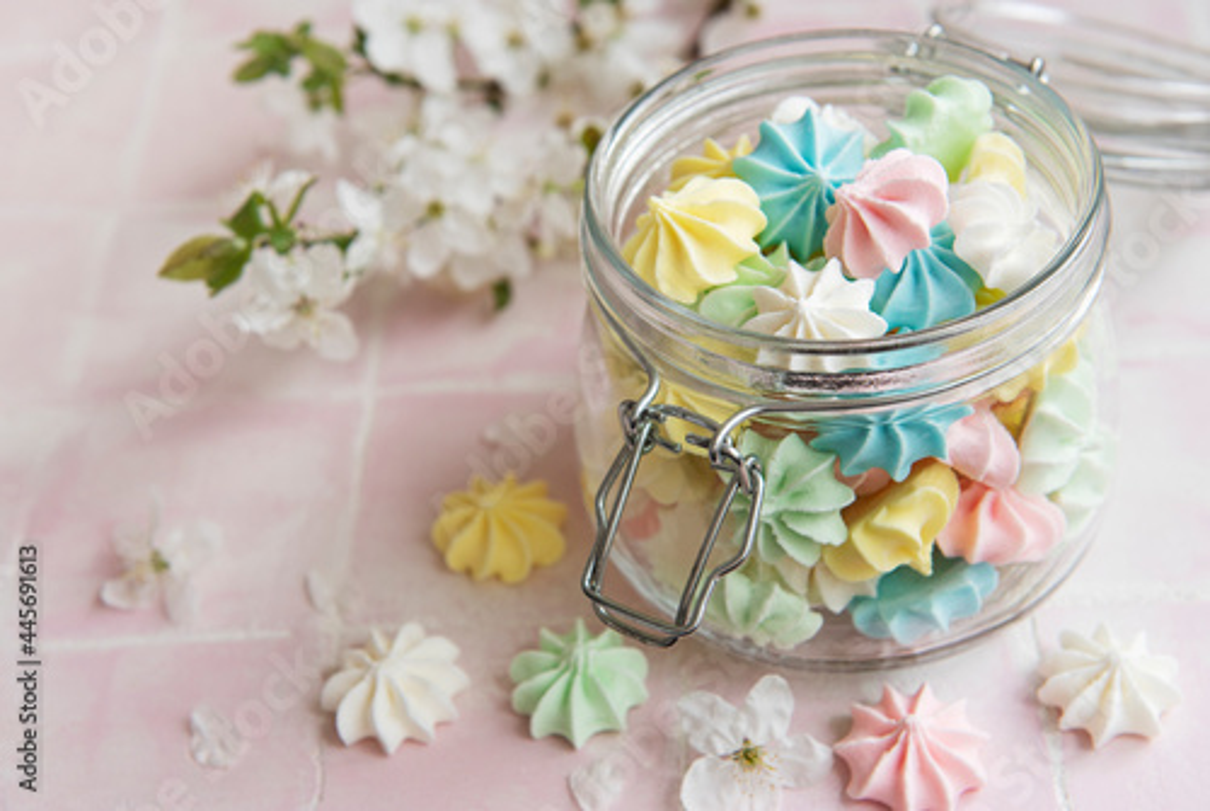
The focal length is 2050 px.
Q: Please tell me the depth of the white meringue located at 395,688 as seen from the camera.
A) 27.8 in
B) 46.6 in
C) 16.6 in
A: C
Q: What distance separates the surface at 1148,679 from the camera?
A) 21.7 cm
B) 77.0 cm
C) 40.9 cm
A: C
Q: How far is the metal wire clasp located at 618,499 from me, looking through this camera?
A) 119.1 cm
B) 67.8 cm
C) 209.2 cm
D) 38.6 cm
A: D
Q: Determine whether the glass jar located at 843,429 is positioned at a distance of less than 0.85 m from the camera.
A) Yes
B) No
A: A
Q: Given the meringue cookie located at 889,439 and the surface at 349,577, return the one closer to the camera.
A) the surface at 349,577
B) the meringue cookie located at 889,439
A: B
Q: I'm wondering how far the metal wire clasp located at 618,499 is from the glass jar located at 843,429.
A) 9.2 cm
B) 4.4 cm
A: B
